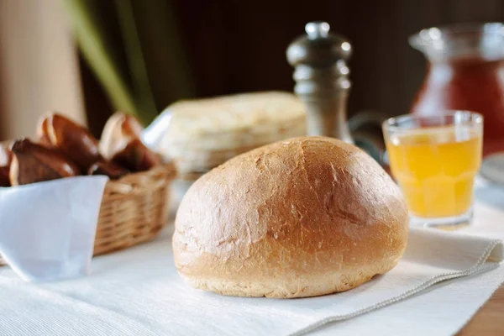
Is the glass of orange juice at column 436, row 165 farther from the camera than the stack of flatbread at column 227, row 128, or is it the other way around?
Of the glass of orange juice at column 436, row 165 and the stack of flatbread at column 227, row 128, the more remote from the camera is the stack of flatbread.

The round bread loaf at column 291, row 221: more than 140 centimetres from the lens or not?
No

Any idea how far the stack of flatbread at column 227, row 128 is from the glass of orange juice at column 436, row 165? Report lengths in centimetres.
The direct distance between the stack of flatbread at column 227, row 128 and the glass of orange juice at column 436, row 165 works out to 23.3 centimetres.

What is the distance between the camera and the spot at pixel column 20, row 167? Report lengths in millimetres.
The depth of the spot at pixel column 20, row 167 is 762 millimetres.

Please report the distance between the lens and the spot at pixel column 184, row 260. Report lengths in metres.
The camera sees the spot at pixel column 184, row 260 at a depth of 0.692 metres.

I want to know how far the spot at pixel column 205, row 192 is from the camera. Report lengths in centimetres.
The distance from the camera to the spot at pixel column 205, row 192 is 69.5 centimetres.

